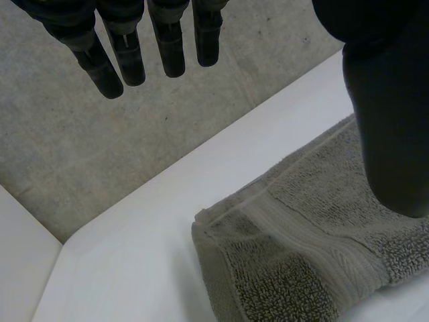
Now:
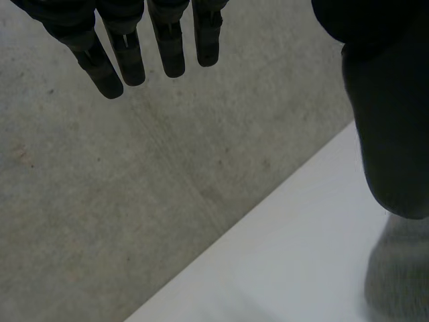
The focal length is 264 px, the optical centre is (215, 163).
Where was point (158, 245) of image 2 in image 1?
[194, 108]
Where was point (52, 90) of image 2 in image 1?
out of view
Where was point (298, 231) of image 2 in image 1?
[337, 93]
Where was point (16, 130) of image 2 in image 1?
out of view
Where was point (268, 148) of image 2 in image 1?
[311, 23]
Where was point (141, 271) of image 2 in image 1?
[177, 130]
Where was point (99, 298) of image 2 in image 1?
[141, 149]
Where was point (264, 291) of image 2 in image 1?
[301, 134]
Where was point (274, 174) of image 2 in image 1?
[313, 54]
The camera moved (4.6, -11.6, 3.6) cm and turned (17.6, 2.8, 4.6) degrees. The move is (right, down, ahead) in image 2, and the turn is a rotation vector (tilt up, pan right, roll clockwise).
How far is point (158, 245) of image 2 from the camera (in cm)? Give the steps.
Same point in image 1: (194, 108)
Lens distortion: small
With the camera's turn undone = (194, 108) rotated by (-17.6, -2.8, -4.6) degrees = (180, 192)
Shift in y = 192 - 245 = -53 px
Pixels from centre = 192 - 163 = 29 px
Depth = (focal length * move down - pixels from centre * move ahead) / shift = (264 * (-11.6) - 29 * 3.6) / (-53) = (-3062.4 - 104.4) / (-53) = -3166.8 / (-53) = 59.8 cm
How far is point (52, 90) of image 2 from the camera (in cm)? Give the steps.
Same point in image 1: out of view, so can't triangulate
Depth by eye ~ 54.5 cm
